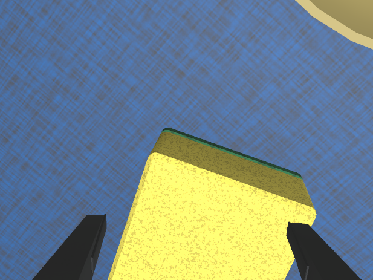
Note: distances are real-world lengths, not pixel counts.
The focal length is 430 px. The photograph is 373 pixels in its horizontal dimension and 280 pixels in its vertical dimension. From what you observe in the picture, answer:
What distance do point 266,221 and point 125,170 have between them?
7.9cm

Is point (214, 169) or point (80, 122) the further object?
point (80, 122)

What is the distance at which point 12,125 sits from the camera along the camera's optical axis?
21.8 centimetres

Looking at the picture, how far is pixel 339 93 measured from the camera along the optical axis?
0.20 m

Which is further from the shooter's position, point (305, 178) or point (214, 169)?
point (305, 178)

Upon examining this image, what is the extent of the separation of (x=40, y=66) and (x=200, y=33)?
8.0 centimetres

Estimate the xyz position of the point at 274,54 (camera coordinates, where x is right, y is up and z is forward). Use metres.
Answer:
(0.040, 0.039, 0.195)

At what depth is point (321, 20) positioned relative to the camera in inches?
5.68

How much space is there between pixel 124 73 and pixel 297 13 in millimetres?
83

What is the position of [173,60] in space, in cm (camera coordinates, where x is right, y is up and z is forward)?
(-0.6, 3.7, 20.0)

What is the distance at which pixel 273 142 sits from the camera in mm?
207

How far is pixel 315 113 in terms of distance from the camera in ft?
0.66

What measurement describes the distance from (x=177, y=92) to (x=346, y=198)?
98 mm

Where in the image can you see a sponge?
(209, 216)

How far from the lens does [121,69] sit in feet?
0.67

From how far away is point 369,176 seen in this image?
208 mm

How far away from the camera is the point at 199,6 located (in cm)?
19.1
